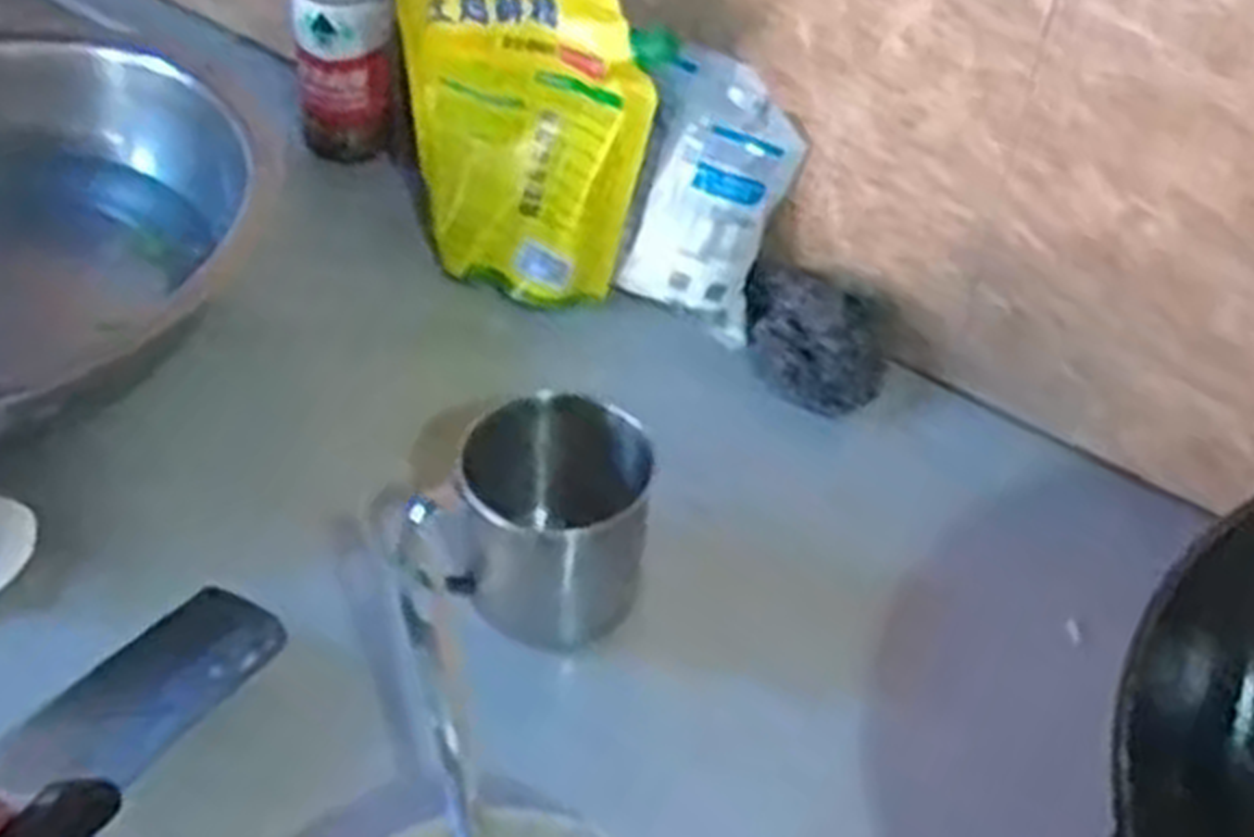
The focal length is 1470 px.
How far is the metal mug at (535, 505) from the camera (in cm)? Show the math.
Edges: (459, 448), (640, 582)
Actual size ≈ 10.4 cm
Size in the image = √((640 − 459)² + (582 − 448)²) = 225 px
Depth = focal length × actual size / size in the image = 1470 × 10.4 / 225 = 67.9 cm
